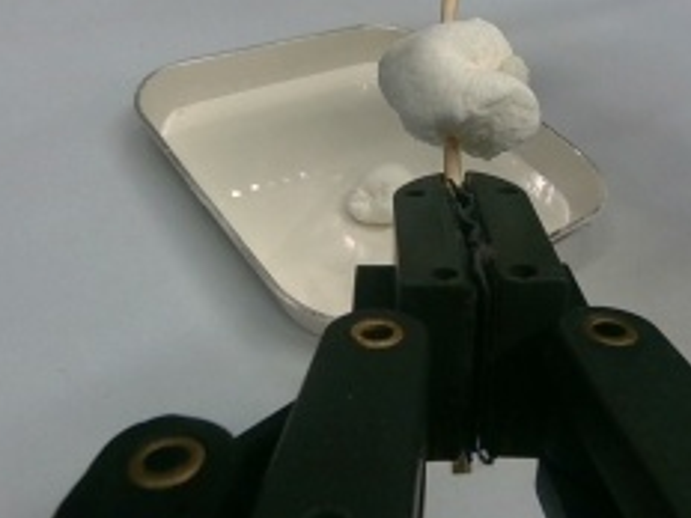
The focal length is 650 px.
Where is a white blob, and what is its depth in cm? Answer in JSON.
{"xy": [367, 203], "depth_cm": 24.6}
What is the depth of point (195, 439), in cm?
6.0
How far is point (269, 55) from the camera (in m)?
0.292
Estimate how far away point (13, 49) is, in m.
0.286
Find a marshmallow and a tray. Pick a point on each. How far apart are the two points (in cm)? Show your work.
Marshmallow: at (457, 90), depth ≈ 11.5 cm
Tray: at (272, 120), depth ≈ 27.9 cm
Offset across the image ≈ 6.6 cm
Depth offset = 27.9 - 11.5 = 16.4 cm
Distance = √(offset across the image² + depth offset²) = √(6.6² + 16.4²) = 17.7 cm
